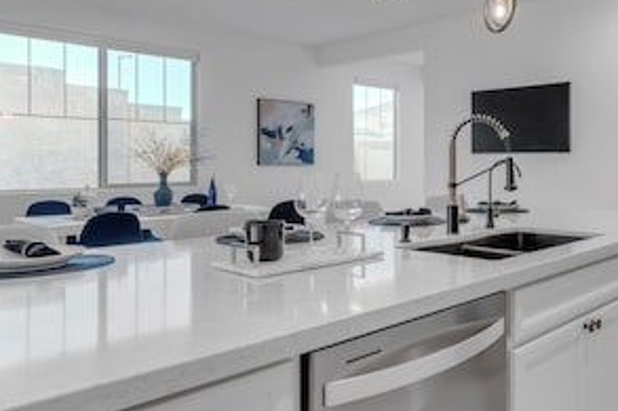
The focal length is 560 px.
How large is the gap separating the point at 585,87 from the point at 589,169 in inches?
29.1

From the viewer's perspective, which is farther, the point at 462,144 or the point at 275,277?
the point at 462,144

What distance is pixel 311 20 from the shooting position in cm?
604

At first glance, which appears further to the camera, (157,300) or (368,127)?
(368,127)

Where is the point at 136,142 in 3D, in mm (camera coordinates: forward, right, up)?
(6237, -1638, 673)

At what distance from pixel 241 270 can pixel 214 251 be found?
497 mm

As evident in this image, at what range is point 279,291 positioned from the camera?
1.29 metres

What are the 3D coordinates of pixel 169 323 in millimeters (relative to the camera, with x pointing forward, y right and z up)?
(1086, -221, -198)

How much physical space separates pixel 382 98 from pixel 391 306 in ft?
24.6

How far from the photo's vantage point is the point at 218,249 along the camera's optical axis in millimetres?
1988

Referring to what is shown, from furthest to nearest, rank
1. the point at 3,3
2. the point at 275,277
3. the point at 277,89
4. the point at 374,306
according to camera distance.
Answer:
the point at 277,89 → the point at 3,3 → the point at 275,277 → the point at 374,306

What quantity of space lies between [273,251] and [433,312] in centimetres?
50

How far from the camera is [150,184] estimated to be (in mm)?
6373

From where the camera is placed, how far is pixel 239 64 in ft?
22.2

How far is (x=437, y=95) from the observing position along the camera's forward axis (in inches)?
230

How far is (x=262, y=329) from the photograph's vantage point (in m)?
1.00

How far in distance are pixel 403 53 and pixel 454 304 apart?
18.0 ft

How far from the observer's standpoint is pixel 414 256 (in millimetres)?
1691

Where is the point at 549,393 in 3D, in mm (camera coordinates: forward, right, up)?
(1526, 684, -536)

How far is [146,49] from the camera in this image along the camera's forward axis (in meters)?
6.25

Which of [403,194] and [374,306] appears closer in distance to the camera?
[374,306]

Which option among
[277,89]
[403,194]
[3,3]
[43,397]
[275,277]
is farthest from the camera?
[403,194]

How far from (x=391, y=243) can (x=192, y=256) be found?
622mm
